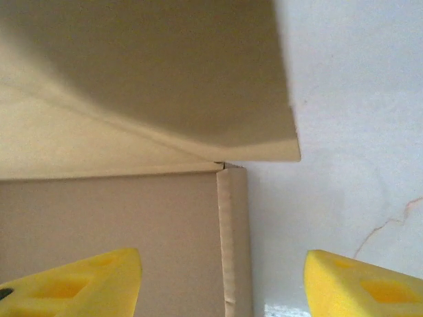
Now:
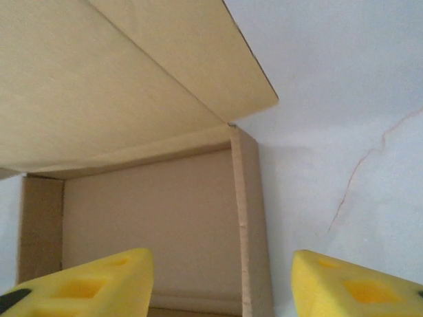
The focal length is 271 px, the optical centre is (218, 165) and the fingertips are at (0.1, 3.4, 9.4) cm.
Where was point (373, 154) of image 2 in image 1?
[392, 223]
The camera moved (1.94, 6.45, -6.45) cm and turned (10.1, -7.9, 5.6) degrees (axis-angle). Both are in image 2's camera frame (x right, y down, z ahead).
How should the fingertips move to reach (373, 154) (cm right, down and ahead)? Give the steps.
Same point in image 1: (392, 223)
Lens distortion: small
Corrected for the turn = (392, 223) rotated by (-10.1, 7.9, -5.6) degrees = (471, 263)
Shift in y = 263 - 154 = 109 px
Pixels from centre = 263 - 165 = 98 px
Depth = (focal length * move down - pixels from centre * move ahead) / shift = (271 * 6.45 - 98 * (-6.45)) / 109 = (1747.95 - (-632.1)) / 109 = 2380.05 / 109 = 21.8 cm
Right of the camera = (x - centre x) * depth / focal length = (373 - 218) * 21.8 / 271 = 12.5 cm
Down from the camera = (y - centre y) * depth / focal length = (154 - 165) * 21.8 / 271 = -0.9 cm
Offset = (right, down, depth) - fingertips = (12.5, -0.9, 21.8) - (0.1, 3.4, 9.4) = (12.4, -4.3, 12.4) cm
Is that point where the fingertips would close? no
